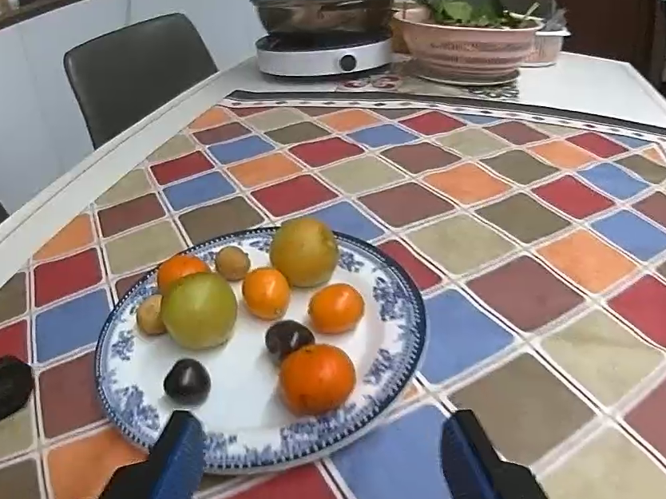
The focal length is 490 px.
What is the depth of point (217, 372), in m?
0.30
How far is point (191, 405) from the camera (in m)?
0.28
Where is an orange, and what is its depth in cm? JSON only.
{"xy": [316, 377], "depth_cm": 25.0}
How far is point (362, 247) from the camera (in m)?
0.37
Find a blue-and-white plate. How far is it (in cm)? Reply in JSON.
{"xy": [255, 434], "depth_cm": 25.2}
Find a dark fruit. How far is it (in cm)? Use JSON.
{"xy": [188, 384], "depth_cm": 26.9}
